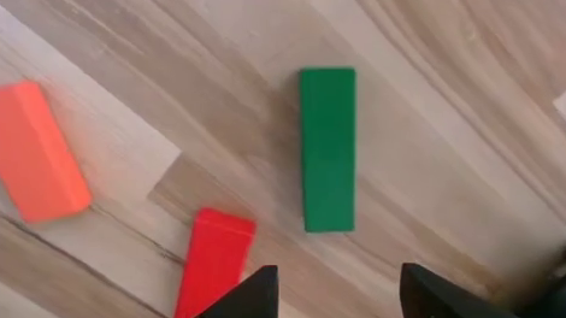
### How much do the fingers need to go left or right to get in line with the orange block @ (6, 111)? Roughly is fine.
From here, 14 cm left.

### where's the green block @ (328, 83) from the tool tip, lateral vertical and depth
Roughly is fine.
It needs 0 cm left, 5 cm up and 8 cm forward.

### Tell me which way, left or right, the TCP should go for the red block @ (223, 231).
Left, no doubt.

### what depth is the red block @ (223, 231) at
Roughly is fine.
Approximately 19 cm.

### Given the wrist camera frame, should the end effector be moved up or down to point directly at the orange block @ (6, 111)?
That's a move up.

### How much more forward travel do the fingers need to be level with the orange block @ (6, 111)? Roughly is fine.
About 7 cm.

